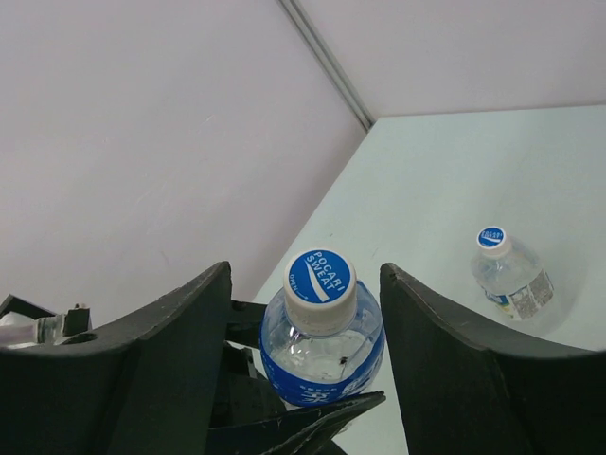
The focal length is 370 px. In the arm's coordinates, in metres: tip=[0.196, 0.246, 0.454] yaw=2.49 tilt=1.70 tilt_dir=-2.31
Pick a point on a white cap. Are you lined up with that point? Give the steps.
White cap: pixel (318, 275)
Spot straight below the gripper: (309, 276)
Error right in the image ≈ 0.002 m
Error up in the image ≈ 0.000 m
Image right, in the arm's axes = (cos(yaw), sin(yaw)) = (cos(2.49), sin(2.49)) = (-0.795, 0.606)
Image up, in the arm's axes = (-sin(yaw), cos(yaw)) = (-0.606, -0.795)
Move = error right × image right + error up × image up = 0.002 × (-0.795, 0.606) + 0.000 × (-0.606, -0.795) = (-0.002, 0.001) m
Target = tip + move = (0.196, 0.246) + (-0.002, 0.001) = (0.194, 0.247) m
Distance to move = √((-0.002)² + 0.001²) = 0.002 m
Lined up (within 0.02 m)? 0.002 < 0.02, so yes
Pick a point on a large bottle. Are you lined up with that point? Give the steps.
Large bottle: pixel (323, 336)
Spot straight below the gripper: (309, 276)
Error right in the image ≈ -0.013 m (as if seen from straight overhead; perspective puts the point's pixel right of the landing spot)
Error up in the image ≈ -0.009 m
Image right, in the arm's axes = (cos(yaw), sin(yaw)) = (cos(2.49), sin(2.49)) = (-0.795, 0.606)
Image up, in the arm's axes = (-sin(yaw), cos(yaw)) = (-0.606, -0.795)
Move = error right × image right + error up × image up = -0.013 × (-0.795, 0.606) + (-0.009) × (-0.606, -0.795) = (0.016, -0.001) m
Target = tip + move = (0.196, 0.246) + (0.016, -0.001) = (0.212, 0.245) m
Distance to move = √(0.016² + (-0.001)²) = 0.016 m
Lined up (within 0.02 m)? 0.016 < 0.02, so yes
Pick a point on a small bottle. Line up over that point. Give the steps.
Small bottle: pixel (509, 274)
Spot straight below the gripper: (309, 276)
Error right in the image ≈ 0.066 m
Error up in the image ≈ 0.160 m
Image right, in the arm's axes = (cos(yaw), sin(yaw)) = (cos(2.49), sin(2.49)) = (-0.795, 0.606)
Image up, in the arm's axes = (-sin(yaw), cos(yaw)) = (-0.606, -0.795)
Move = error right × image right + error up × image up = 0.066 × (-0.795, 0.606) + 0.160 × (-0.606, -0.795) = (-0.149, -0.087) m
Target = tip + move = (0.196, 0.246) + (-0.149, -0.087) = (0.047, 0.159) m
Distance to move = √((-0.149)² + (-0.087)²) = 0.173 m
Lined up to begin with (within 0.02 m)? 0.173 ≥ 0.02, so no
